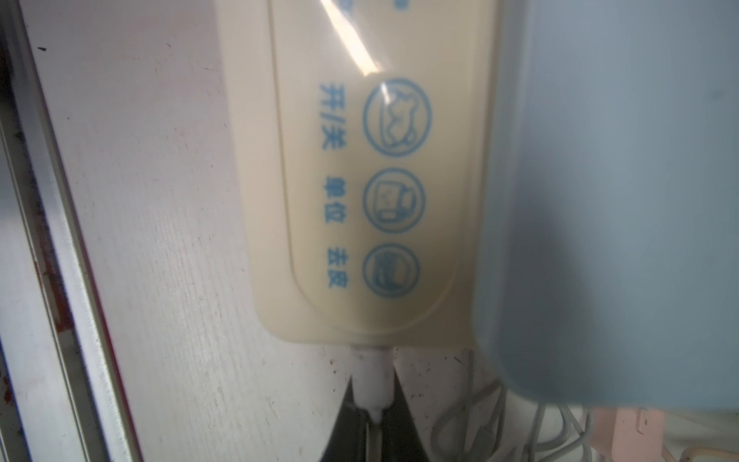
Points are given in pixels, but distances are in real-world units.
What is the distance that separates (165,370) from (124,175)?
0.115m

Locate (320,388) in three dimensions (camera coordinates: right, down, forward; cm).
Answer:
(-3.5, 10.2, 17.7)

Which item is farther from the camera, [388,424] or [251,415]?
[251,415]

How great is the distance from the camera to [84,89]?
0.535 feet

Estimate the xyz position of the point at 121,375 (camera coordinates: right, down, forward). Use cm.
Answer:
(-14.4, 7.9, 15.0)

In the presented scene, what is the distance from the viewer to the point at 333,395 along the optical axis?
0.179 m

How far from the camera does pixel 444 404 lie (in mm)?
201

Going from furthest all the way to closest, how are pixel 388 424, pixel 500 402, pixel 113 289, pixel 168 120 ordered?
pixel 500 402 > pixel 168 120 > pixel 113 289 > pixel 388 424

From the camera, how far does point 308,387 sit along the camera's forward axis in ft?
0.575

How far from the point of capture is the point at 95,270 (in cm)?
15.3

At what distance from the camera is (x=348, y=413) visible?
0.231ft

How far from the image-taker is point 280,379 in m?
0.171

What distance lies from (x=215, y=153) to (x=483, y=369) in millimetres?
257

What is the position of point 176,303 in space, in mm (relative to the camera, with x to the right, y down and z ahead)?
(-121, 44, 161)

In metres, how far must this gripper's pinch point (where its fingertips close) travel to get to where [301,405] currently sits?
0.108

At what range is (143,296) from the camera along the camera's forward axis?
0.157 metres

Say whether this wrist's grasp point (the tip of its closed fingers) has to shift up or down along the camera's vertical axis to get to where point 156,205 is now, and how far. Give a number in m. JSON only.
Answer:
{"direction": "up", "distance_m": 0.065}

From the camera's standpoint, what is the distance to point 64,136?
0.515ft

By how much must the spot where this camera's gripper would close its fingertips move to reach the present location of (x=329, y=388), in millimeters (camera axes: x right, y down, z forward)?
(-30, 53, 84)

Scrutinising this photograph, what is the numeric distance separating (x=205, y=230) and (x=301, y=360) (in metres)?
0.104

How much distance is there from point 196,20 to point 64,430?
25.0 cm

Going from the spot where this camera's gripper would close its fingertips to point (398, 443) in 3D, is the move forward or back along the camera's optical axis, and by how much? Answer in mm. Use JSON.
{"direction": "back", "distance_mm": 34}

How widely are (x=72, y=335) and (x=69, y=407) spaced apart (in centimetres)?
3.6

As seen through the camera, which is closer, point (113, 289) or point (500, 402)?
point (113, 289)

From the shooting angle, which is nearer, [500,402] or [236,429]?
[236,429]

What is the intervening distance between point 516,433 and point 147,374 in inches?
10.71

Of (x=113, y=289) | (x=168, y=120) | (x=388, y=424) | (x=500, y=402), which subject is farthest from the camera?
(x=500, y=402)
